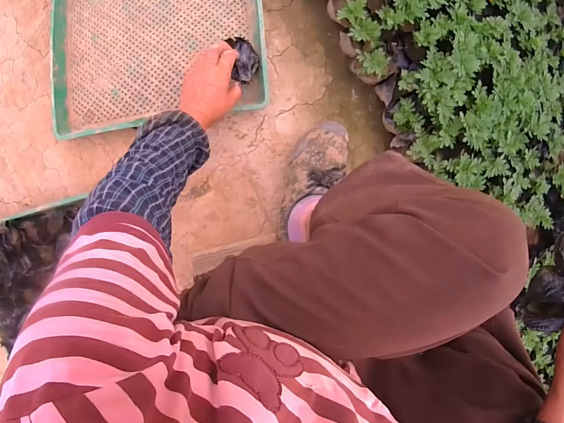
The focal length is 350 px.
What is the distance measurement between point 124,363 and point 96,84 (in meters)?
0.628

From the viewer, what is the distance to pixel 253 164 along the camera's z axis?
2.231 feet

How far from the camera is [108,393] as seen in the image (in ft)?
0.421

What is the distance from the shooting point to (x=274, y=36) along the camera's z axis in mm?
635

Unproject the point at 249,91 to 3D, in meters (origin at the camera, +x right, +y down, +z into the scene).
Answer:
(-0.059, -0.225, 0.633)

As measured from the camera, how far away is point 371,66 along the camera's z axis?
57.3cm

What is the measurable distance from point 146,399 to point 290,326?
0.178 meters

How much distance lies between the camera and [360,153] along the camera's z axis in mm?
686

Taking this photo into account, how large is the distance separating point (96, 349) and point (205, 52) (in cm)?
49.3

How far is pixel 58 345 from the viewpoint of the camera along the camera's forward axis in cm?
13.9

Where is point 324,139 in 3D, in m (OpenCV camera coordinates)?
(0.077, -0.134, 0.640)

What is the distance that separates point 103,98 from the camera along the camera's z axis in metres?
0.606

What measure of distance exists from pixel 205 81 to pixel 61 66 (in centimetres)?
33.2

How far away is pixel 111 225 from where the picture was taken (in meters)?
0.273

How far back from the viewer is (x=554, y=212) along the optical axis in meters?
0.715

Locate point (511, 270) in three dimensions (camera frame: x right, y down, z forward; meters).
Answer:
(0.181, 0.041, 0.233)

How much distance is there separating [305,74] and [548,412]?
671mm

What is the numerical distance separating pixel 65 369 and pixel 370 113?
2.198ft
